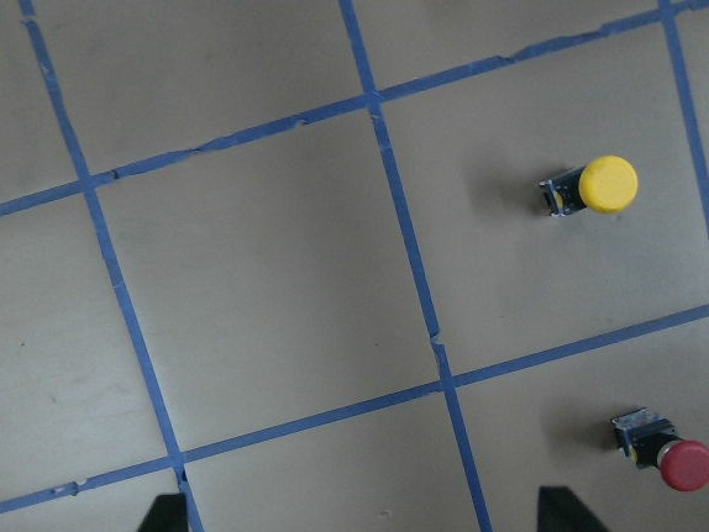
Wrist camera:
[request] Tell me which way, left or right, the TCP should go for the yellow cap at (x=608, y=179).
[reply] Right.
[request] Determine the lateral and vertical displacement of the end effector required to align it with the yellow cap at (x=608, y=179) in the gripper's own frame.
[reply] Right by 7.2 in; up by 4.3 in.
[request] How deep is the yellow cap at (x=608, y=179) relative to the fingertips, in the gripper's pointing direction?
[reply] 9.3 in.
